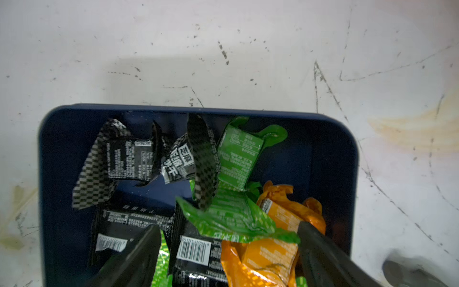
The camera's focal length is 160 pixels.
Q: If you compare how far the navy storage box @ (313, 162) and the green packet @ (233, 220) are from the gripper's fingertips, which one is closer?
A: The green packet
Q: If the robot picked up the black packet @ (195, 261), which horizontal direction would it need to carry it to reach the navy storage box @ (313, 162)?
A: Right
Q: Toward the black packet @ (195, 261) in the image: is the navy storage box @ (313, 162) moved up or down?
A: Down
